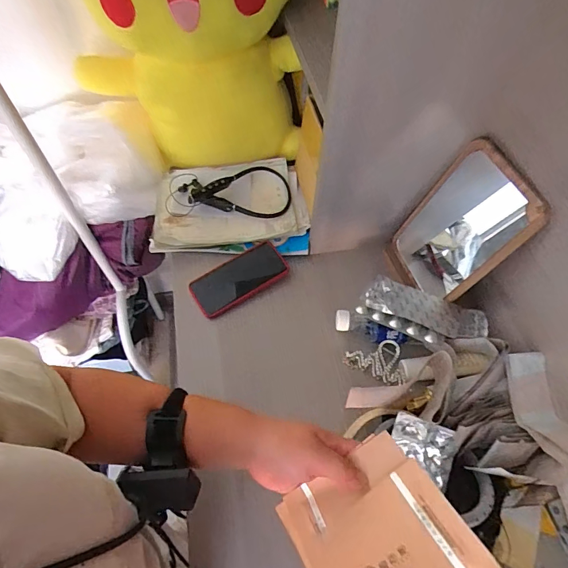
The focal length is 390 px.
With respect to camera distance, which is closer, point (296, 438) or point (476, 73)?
point (296, 438)

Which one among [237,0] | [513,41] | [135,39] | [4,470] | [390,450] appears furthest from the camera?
[135,39]

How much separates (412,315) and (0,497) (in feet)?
1.60

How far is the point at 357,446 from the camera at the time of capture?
14.99 inches

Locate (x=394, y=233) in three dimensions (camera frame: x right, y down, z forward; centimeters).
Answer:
(19.3, -8.8, 67.6)

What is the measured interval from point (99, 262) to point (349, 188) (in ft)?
2.05

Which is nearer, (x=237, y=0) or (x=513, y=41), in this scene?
(x=513, y=41)

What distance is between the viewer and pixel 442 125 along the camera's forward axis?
0.53m

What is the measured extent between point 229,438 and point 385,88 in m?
0.42

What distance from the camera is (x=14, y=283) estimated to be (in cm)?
83.1

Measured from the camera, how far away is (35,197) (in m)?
0.78

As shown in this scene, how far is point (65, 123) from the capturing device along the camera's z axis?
74.2cm

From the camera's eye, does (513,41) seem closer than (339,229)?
Yes

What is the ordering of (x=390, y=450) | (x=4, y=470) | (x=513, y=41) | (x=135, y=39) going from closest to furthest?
(x=4, y=470) < (x=390, y=450) < (x=513, y=41) < (x=135, y=39)

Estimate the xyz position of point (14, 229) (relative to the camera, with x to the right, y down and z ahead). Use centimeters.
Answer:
(-54.6, -11.0, 78.2)

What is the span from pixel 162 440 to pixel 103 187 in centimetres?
55.0

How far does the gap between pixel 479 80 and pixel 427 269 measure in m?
0.44

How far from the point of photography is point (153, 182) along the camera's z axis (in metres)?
0.76

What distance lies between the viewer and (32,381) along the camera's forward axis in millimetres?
331

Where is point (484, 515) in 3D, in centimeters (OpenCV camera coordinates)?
(22.2, 25.7, 42.8)

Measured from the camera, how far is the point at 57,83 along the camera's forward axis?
735mm

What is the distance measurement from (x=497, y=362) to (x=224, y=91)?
22.99 inches

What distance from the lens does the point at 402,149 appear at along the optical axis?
55.2 cm
